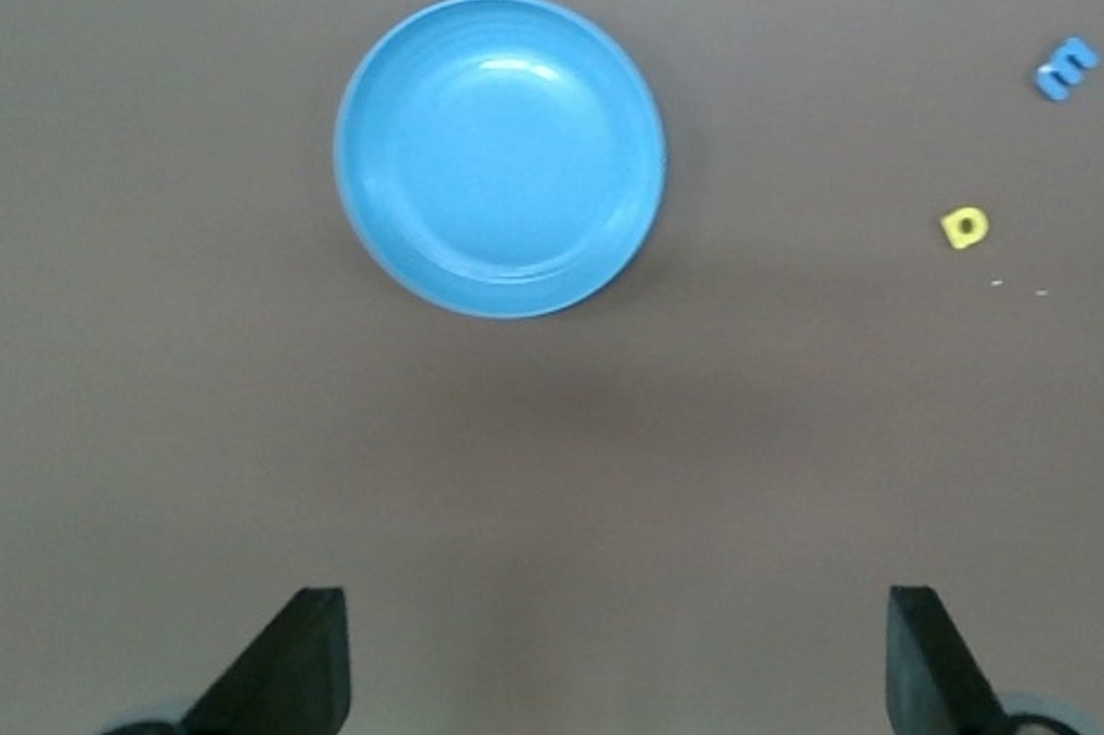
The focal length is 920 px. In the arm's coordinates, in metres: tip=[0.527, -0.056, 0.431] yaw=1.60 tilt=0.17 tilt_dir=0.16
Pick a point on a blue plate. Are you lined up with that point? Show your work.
Blue plate: pixel (499, 154)
Spot straight below the gripper: (646, 191)
Error right in the picture: about -0.091 m
Error up in the picture: about 0.023 m
Picture right, in the arm's axes = (cos(yaw), sin(yaw)) = (cos(1.60), sin(1.60)) = (-0.029, 1.000)
Picture up, in the arm's axes = (-sin(yaw), cos(yaw)) = (-1.000, -0.029)
Move = error right * picture right + error up * picture up = -0.091 * (-0.029, 1.000) + 0.023 * (-1.000, -0.029) = (-0.020, -0.092) m
New position = tip + move = (0.527, -0.056) + (-0.020, -0.092) = (0.507, -0.148) m
Distance to move = sqrt((-0.020)^2 + (-0.092)^2) = 0.094 m
Lined up (within 0.02 m)? 0.094 >= 0.02, so no
